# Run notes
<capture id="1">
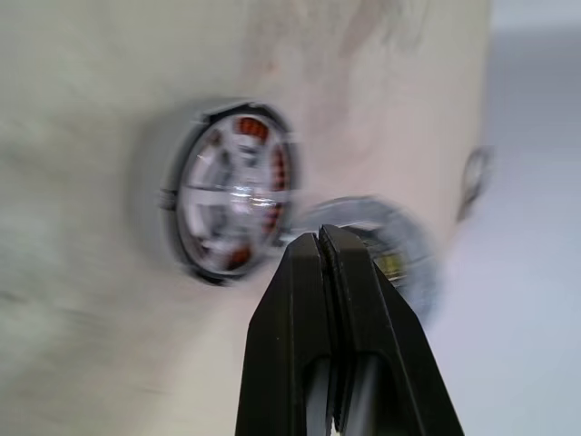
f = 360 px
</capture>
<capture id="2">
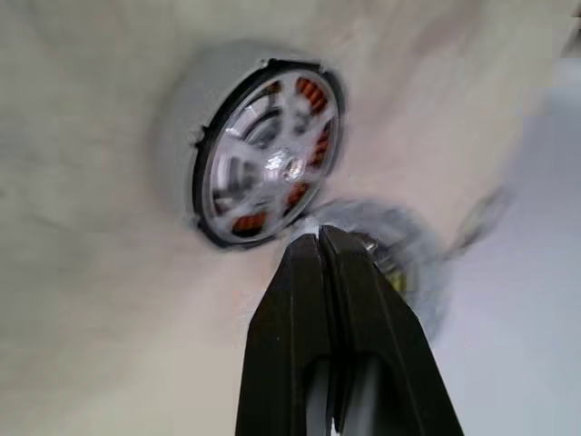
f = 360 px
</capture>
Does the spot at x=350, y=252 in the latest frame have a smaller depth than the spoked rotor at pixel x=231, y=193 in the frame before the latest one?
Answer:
Yes.
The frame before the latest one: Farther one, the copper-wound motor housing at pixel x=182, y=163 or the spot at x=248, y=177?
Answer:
The spot at x=248, y=177.
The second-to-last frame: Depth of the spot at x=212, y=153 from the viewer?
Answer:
Approx. 16.5 centimeters.
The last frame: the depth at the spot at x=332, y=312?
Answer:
Approx. 6.8 centimeters.
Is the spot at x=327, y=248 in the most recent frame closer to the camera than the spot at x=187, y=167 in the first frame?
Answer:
Yes.
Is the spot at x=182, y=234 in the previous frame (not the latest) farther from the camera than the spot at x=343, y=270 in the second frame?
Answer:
Yes.
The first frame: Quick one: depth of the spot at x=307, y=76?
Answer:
Approx. 24.4 centimeters.
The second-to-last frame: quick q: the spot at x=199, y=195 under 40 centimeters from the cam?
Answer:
Yes.
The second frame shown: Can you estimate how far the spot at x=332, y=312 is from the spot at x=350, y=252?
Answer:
Approx. 1.4 centimeters.
